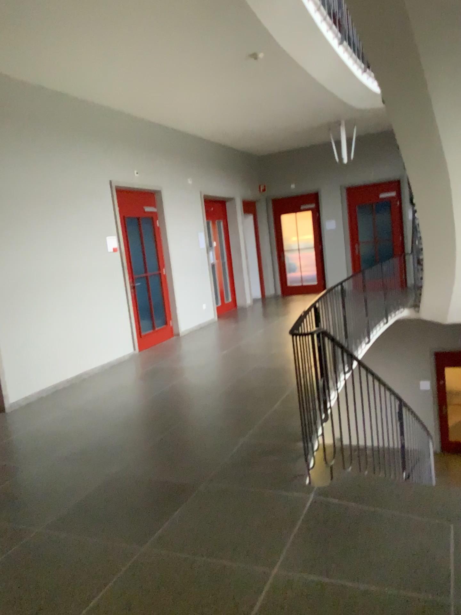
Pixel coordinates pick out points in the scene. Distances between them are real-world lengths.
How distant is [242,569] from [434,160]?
3605mm

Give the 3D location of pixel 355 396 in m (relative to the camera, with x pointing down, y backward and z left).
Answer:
(0.67, -3.56, -0.89)

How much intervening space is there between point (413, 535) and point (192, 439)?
187 cm

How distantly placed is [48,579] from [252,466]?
1396 millimetres

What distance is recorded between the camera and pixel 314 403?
11.8ft

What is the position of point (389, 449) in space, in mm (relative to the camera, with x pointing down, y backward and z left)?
(1198, -4078, -1288)

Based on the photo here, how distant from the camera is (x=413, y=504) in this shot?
2.61 m

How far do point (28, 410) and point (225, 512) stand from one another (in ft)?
9.81

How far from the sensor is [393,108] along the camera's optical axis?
4090mm

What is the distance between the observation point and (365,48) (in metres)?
3.58

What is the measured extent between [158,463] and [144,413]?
1.14 meters

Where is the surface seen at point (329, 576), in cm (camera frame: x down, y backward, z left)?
(116, -212, -42)

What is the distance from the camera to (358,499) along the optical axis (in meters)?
2.72

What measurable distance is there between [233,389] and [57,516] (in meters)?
2.38

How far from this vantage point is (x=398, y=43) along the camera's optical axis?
3436 mm

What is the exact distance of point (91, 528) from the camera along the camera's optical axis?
106 inches

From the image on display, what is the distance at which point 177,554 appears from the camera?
7.82ft

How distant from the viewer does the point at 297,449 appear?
3494mm
